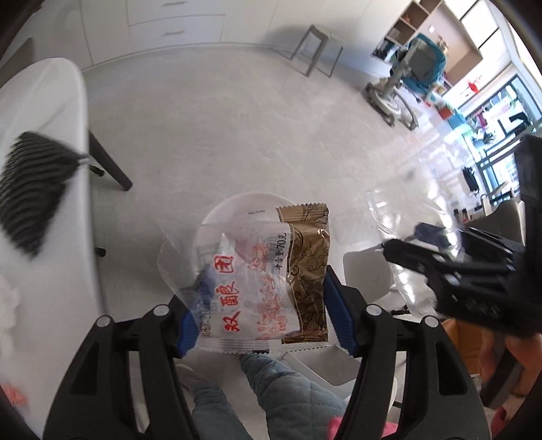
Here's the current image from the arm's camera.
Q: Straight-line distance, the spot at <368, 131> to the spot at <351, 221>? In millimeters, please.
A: 838 mm
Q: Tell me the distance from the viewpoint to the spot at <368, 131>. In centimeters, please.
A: 140 cm
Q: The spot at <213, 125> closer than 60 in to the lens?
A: yes
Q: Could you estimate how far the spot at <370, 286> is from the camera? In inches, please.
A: 41 in
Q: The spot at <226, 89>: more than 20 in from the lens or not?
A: yes
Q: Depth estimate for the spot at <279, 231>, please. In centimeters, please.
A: 12 cm
